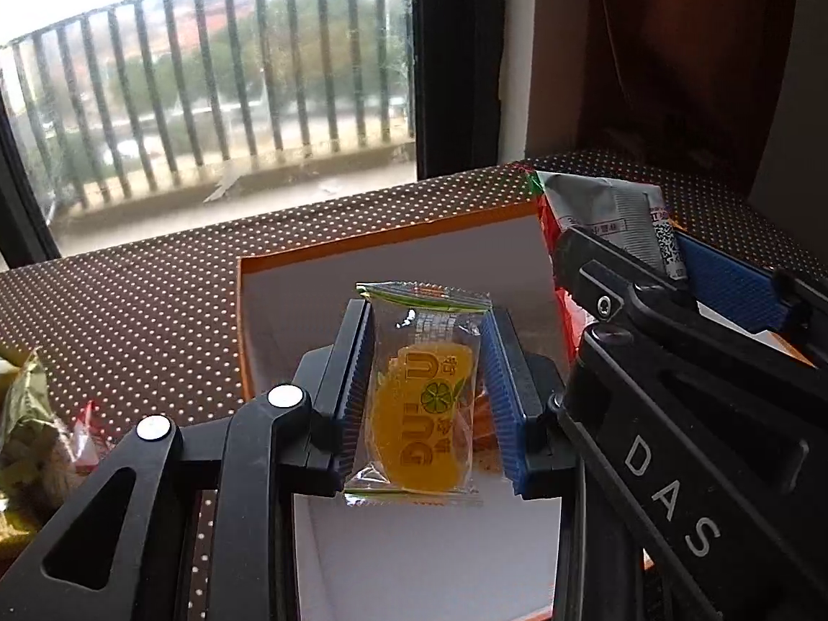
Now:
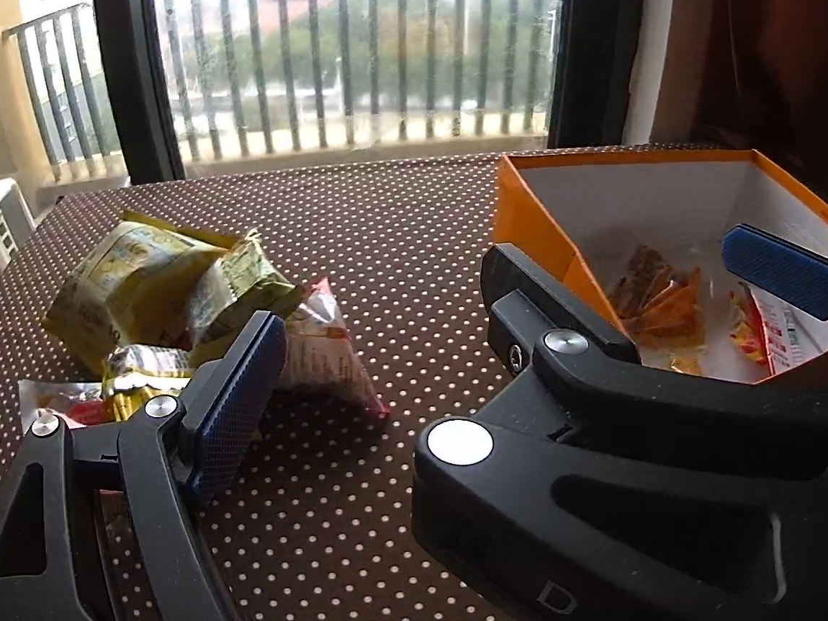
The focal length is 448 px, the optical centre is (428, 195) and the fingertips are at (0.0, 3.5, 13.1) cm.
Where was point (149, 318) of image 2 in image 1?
out of view
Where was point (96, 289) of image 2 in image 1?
out of view
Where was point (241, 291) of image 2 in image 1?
[12, 425]
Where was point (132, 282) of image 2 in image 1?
out of view
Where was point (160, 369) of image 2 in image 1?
out of view
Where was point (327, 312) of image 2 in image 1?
[78, 445]
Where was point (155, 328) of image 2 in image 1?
out of view
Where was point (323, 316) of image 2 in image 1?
[74, 452]
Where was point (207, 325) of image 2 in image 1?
out of view
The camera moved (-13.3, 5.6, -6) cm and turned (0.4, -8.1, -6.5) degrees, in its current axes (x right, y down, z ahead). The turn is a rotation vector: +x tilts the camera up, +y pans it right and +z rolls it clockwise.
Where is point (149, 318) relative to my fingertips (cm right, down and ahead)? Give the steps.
Same point in image 1: out of view, so can't triangulate
Depth ≈ 25.7 cm
Right of the camera ≈ -19.3 cm
Down from the camera ≈ 8.5 cm
Offset = (right, down, depth) − fingertips = (-19.3, 8.5, 25.7) − (0.0, 3.5, 13.1) = (-19.3, 5.0, 12.6) cm
Between the fingers? no
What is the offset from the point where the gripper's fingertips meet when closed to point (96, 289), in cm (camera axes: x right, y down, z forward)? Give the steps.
Same point in image 1: out of view, so can't triangulate
Depth ≈ 23.6 cm
Right of the camera ≈ -22.4 cm
Down from the camera ≈ 6.4 cm
Offset = (right, down, depth) − fingertips = (-22.4, 6.4, 23.6) − (0.0, 3.5, 13.1) = (-22.4, 2.9, 10.5) cm
Between the fingers? no
